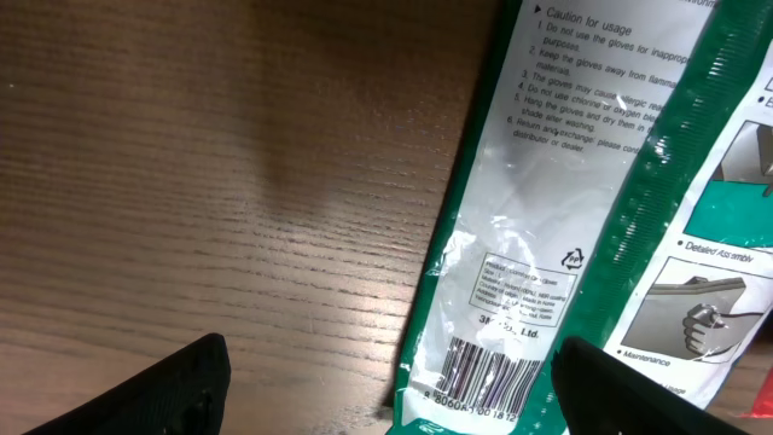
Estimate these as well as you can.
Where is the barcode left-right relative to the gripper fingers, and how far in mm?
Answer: Right 40 mm
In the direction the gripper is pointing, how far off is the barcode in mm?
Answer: 42 mm
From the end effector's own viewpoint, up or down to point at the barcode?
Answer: Down
